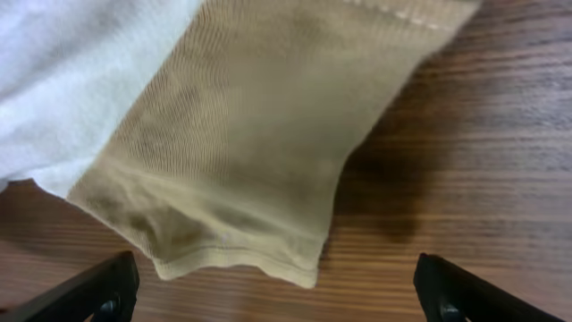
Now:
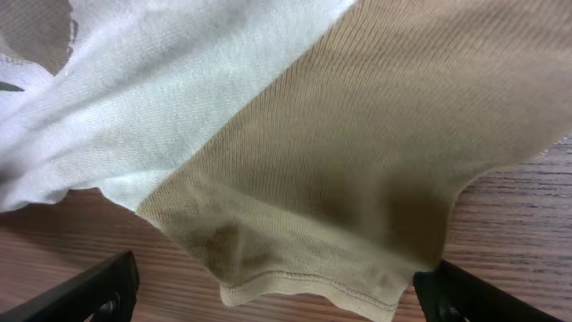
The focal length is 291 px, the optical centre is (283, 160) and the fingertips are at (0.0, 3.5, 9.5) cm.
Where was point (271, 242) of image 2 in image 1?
[199, 221]
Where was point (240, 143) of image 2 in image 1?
[142, 132]
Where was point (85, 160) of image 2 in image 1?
[7, 153]
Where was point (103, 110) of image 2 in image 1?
[17, 105]
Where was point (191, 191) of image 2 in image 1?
[115, 178]
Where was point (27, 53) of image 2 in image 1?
out of view
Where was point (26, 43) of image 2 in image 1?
out of view
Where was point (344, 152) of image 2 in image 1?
[232, 137]
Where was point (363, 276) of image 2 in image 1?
[284, 247]
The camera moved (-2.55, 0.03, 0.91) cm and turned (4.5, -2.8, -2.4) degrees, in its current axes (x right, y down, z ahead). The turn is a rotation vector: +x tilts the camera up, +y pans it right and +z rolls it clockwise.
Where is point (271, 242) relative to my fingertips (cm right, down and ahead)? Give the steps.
In image 1: (199, 221)
Lens distortion: small
With the camera's turn undone = (199, 221) rotated by (-4.5, 2.8, 2.4) degrees = (210, 241)
Parallax in x = 210 - 271 = -61 px
Pixels from centre = 210 - 283 = -73 px
Depth = (focal length * move right - pixels from centre * move ahead) / parallax = (291 * (-2.55) - (-73) * 0.91) / (-61) = (-742.05 - (-66.43)) / (-61) = -675.62 / (-61) = 11.1 cm
Right of the camera = (x - centre x) * depth / focal length = (271 - 283) * 11.1 / 291 = -0.5 cm
Down from the camera = (y - centre y) * depth / focal length = (242 - 160) * 11.1 / 291 = 3.1 cm
Offset = (right, down, depth) - fingertips = (-0.5, 3.1, 11.1) - (0.0, 3.5, 9.5) = (-0.5, -0.4, 1.6) cm
Is that point where the fingertips would close? no
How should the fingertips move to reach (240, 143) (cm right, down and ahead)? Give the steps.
In image 1: (142, 132)
Lens distortion: small
With the camera's turn undone = (142, 132) rotated by (-4.5, 2.8, 2.4) degrees = (161, 150)
Parallax in x = 161 - 240 = -79 px
Pixels from centre = 161 - 283 = -122 px
Depth = (focal length * move right - pixels from centre * move ahead) / parallax = (291 * (-2.55) - (-122) * 0.91) / (-79) = (-742.05 - (-111.02)) / (-79) = -631.03 / (-79) = 8.0 cm
Right of the camera = (x - centre x) * depth / focal length = (240 - 283) * 8.0 / 291 = -1.2 cm
Down from the camera = (y - centre y) * depth / focal length = (143 - 160) * 8.0 / 291 = -0.5 cm
Offset = (right, down, depth) - fingertips = (-1.2, -0.5, 8.0) - (0.0, 3.5, 9.5) = (-1.2, -4.0, -1.5) cm
Is that point where the fingertips would close? no
